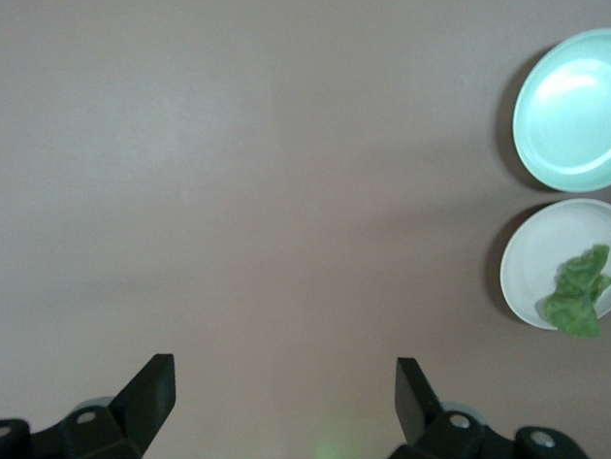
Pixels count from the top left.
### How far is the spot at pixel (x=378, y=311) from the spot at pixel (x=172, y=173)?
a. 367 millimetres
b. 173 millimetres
a.

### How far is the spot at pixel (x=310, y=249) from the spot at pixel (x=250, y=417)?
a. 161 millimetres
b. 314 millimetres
b.

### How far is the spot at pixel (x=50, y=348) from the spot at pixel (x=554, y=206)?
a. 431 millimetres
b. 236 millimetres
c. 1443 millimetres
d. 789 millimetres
d.

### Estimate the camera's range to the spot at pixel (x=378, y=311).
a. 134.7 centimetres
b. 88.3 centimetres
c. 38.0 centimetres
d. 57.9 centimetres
d.

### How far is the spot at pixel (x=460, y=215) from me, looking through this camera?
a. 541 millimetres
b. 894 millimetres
a.

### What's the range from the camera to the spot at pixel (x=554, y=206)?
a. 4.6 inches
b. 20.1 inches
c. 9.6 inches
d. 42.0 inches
b.

